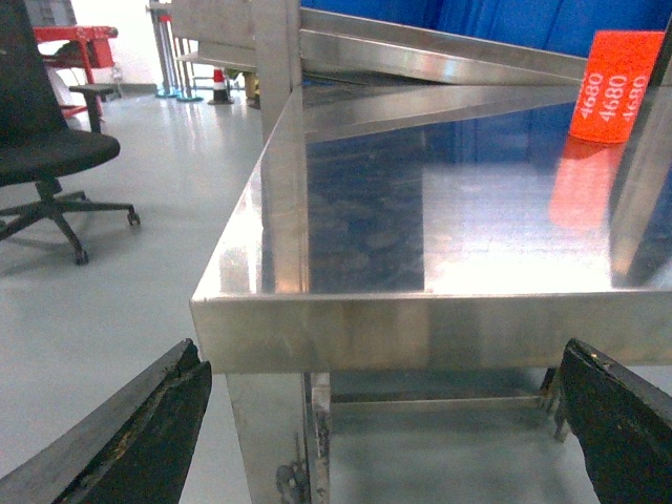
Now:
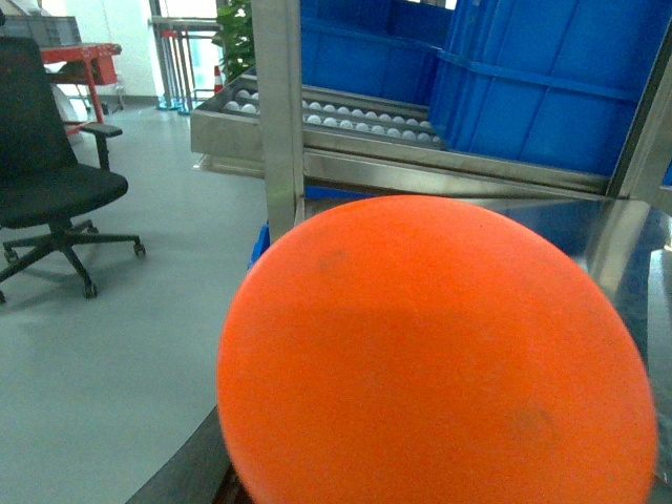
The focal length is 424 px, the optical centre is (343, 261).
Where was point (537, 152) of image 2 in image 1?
[563, 43]
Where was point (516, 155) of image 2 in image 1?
[539, 48]
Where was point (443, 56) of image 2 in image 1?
out of view
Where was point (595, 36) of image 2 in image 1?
out of view
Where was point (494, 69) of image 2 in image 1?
out of view
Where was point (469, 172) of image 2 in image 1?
[488, 61]
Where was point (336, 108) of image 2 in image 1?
hidden
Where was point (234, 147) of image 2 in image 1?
[222, 28]
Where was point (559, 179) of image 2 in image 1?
hidden
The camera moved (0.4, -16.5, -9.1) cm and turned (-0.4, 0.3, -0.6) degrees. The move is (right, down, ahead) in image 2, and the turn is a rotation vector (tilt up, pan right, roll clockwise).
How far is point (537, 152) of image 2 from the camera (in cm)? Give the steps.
Match in image 1: (563, 43)
Lens distortion: small
With the camera's turn undone = (563, 43) rotated by (0.4, -0.3, 0.6) degrees = (563, 42)
Parallax in y = 42 - 152 = -110 px
Pixels from centre = 42 - 261 = -219 px
Depth = (focal length * move down - pixels from centre * move ahead) / parallax = (424 * (-16.5) - (-219) * (-9.1)) / (-110) = (-6996 - 1992.9) / (-110) = -8988.9 / (-110) = 81.7 cm
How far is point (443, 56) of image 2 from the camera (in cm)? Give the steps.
Match in image 1: out of view, so can't triangulate
Depth ≈ 91.2 cm
